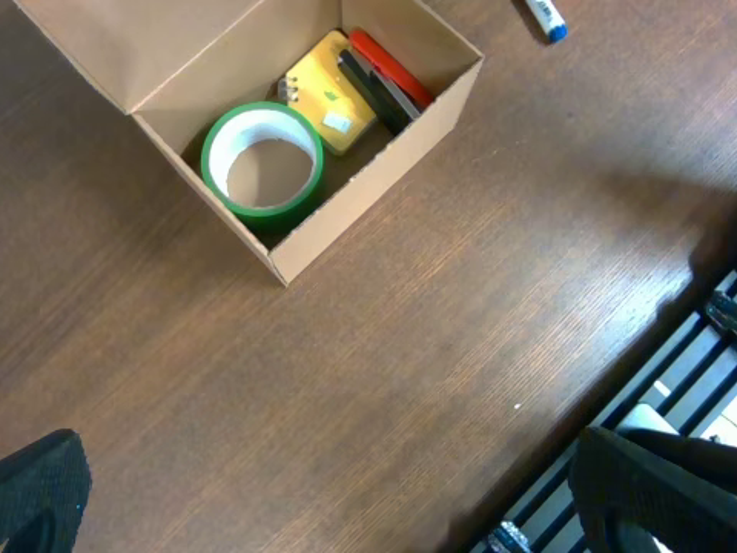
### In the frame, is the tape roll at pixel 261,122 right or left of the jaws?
left

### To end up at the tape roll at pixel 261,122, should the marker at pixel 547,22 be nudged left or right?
left

